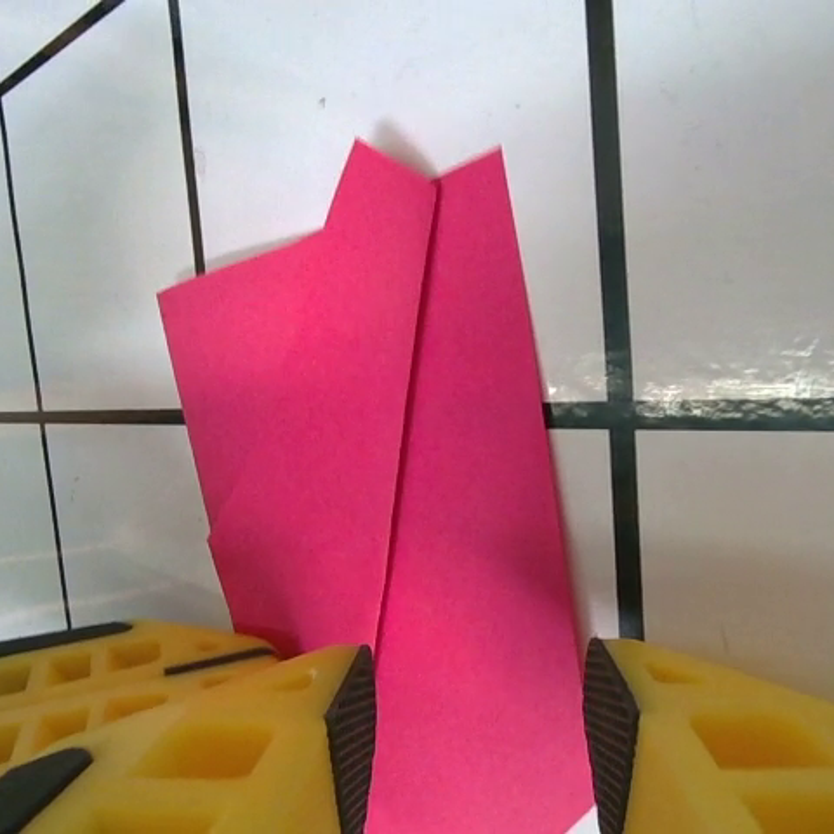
Input: How far are the fingers' ends from the glossy tile at pixel (822, 165)? Roughly is fine. Reply in plain English.
Output: The glossy tile at pixel (822, 165) lies roughly 0.08 metres from the fingertips.
